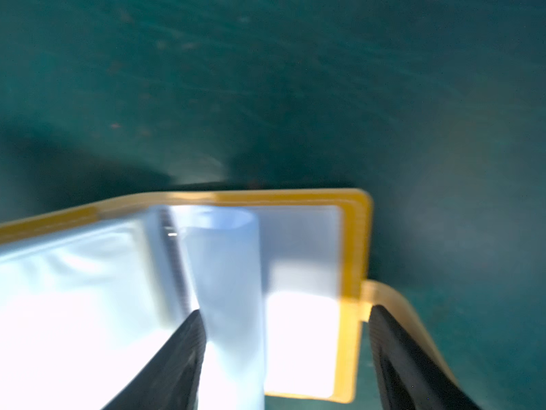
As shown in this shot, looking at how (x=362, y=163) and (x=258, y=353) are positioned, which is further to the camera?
(x=258, y=353)

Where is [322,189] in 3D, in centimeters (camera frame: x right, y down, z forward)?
(2.0, -0.6, 9.0)

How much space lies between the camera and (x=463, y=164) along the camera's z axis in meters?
0.083

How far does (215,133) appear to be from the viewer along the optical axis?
0.277ft

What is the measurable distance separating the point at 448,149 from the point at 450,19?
3.9 centimetres

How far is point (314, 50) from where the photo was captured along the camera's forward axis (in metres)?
0.072

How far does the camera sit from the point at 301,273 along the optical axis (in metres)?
0.105

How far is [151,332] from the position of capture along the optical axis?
0.103m

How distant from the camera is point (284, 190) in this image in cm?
9.1

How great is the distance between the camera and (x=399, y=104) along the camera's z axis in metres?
0.076

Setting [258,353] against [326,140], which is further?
[258,353]

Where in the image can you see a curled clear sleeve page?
(225, 266)

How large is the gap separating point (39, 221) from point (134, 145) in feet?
0.176

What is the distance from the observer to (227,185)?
92 mm

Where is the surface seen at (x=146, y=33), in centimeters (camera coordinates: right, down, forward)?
(-4.1, -5.2, 7.3)

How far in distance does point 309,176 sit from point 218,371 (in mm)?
90

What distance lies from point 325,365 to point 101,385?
0.100 metres
